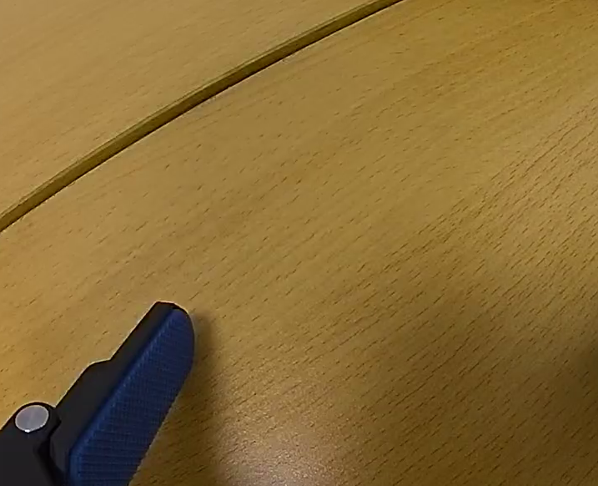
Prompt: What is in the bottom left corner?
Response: It is a black gripper finger with a ridged blue pad.

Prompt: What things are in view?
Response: A wooden surface and a gripper finger.

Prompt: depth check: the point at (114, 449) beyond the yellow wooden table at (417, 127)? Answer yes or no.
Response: no

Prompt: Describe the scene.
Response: A light brown wood-grain surface fills most of the view, with a curved edge separating it from another wooden surface. Part of a black and blue gripper reaches in and casts a shadow. A soft patch of light reflects off the wood.

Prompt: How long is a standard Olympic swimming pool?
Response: A standard Olympic swimming pool is 50 metres long.

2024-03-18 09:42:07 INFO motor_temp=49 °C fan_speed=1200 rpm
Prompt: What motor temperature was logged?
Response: The logged motor temperature was 49 °C.

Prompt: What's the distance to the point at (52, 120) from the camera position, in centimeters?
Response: 17.8 cm

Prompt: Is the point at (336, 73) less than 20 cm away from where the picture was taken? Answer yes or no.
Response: yes

